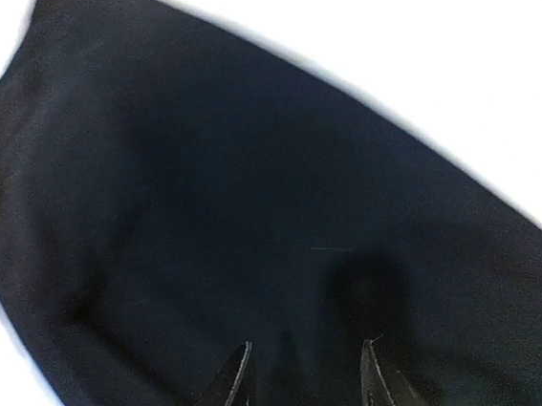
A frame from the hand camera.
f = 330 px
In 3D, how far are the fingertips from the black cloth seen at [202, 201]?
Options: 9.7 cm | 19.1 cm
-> 9.7 cm
